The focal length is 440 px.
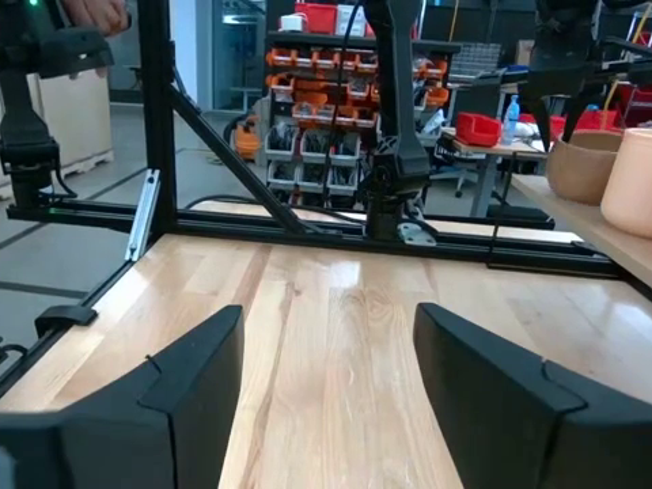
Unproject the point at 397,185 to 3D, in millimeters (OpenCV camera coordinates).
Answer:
(104, -87, 664)

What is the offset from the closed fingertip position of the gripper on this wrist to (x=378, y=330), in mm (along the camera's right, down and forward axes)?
(58, 80, 400)

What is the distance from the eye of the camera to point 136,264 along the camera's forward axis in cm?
60.4

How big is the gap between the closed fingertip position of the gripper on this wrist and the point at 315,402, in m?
0.309

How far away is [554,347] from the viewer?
516 millimetres

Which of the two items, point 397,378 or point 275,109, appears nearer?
point 397,378

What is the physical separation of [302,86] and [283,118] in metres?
0.194

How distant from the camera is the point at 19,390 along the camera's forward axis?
1.186 feet

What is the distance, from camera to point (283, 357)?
1.465 feet

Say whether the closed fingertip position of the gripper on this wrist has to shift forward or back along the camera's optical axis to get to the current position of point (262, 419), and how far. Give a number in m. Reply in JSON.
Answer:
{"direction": "forward", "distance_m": 0.257}

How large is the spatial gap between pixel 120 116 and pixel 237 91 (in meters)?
1.522

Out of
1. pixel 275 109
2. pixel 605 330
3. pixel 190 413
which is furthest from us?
pixel 275 109

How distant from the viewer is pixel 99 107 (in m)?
3.781

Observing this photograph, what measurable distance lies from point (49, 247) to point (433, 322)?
2.893m

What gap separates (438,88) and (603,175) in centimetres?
181.9

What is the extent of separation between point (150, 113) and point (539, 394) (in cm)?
67.7

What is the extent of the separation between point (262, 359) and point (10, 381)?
9.14 inches

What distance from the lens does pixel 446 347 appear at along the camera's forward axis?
0.296 ft

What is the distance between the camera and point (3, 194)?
3083mm

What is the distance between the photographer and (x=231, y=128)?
4607 mm

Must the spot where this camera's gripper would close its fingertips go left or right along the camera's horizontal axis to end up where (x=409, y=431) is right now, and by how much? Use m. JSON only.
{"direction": "right", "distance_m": 0.069}

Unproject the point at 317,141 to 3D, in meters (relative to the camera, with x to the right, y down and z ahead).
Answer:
(-0.052, -0.539, 2.322)

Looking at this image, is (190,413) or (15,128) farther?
(15,128)

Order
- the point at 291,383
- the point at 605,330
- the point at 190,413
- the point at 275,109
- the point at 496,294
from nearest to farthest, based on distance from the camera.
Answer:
the point at 190,413 → the point at 291,383 → the point at 605,330 → the point at 496,294 → the point at 275,109

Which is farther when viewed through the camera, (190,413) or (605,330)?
(605,330)

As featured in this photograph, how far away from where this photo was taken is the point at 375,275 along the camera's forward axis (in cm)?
64.3

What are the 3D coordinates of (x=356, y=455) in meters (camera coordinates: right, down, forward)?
(0.023, 0.165, 0.345)
